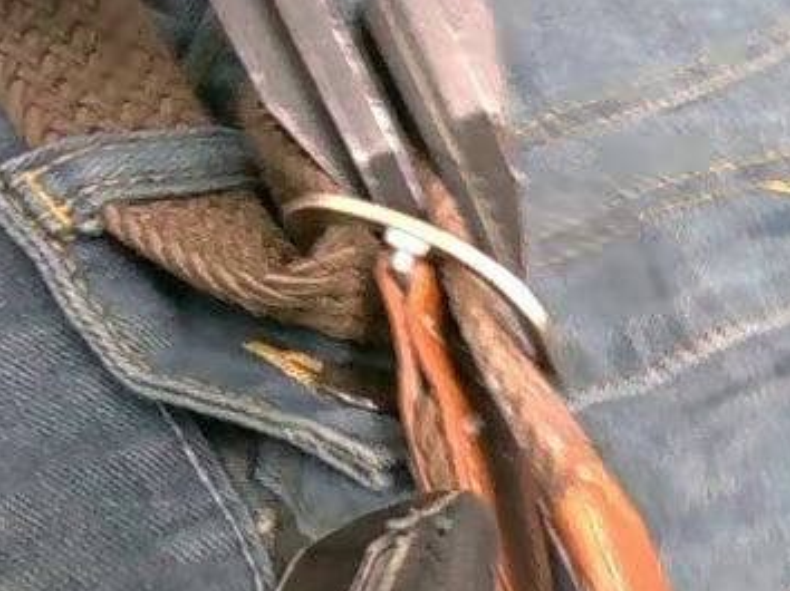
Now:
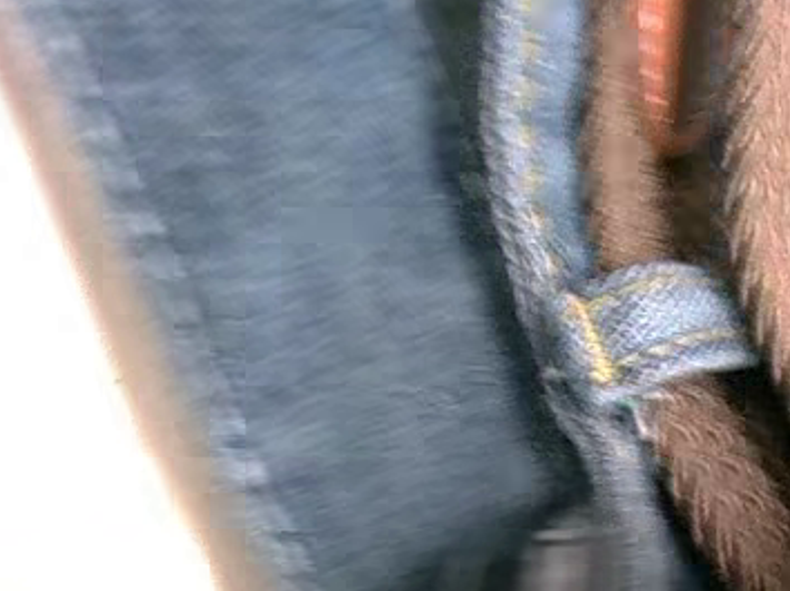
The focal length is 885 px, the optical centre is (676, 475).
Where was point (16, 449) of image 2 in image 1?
out of view
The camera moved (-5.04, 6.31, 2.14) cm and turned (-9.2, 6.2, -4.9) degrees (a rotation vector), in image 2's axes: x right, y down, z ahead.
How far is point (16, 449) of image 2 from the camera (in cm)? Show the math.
Same point in image 1: out of view, so can't triangulate
Depth ≈ 9.1 cm
